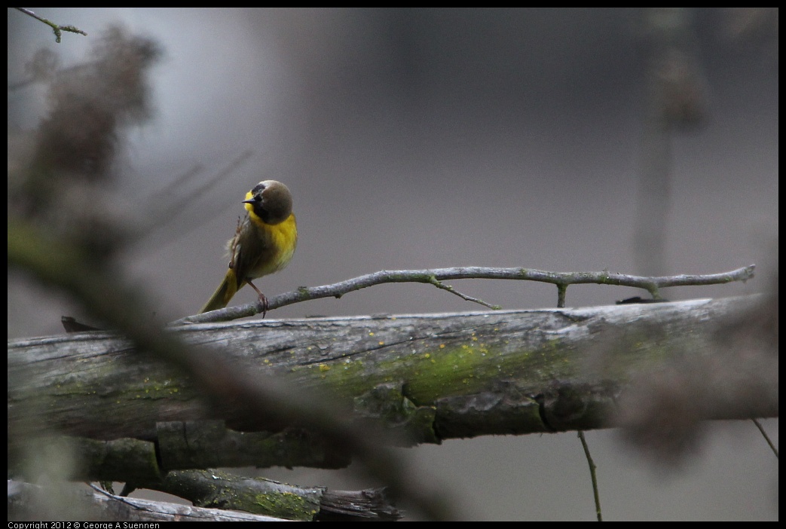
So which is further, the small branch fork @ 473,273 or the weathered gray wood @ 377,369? That's the small branch fork.
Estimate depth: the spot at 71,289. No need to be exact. Estimated at 0.40 meters.
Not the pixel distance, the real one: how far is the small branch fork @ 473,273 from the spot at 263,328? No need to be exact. About 0.22 meters, straight-line.
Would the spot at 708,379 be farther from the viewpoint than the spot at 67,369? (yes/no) No.
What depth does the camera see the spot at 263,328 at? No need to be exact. The spot at 263,328 sits about 0.77 meters away.
